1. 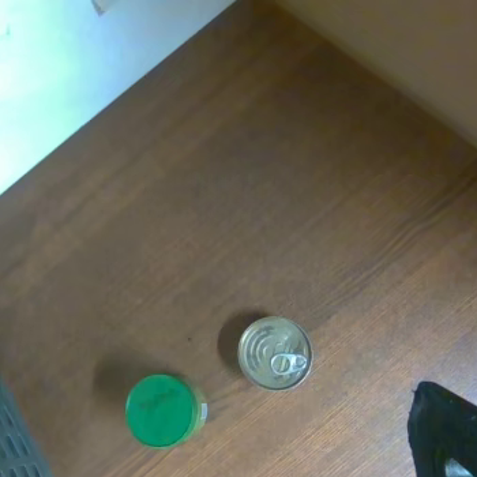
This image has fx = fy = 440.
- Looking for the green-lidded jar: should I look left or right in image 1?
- left
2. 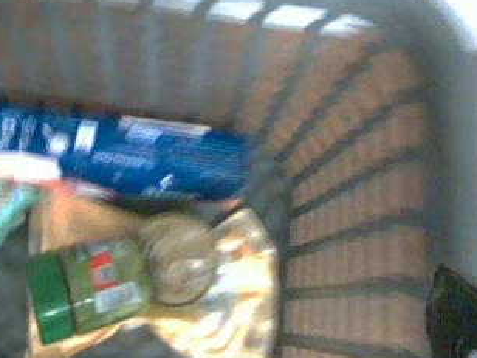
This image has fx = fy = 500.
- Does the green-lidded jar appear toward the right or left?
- left
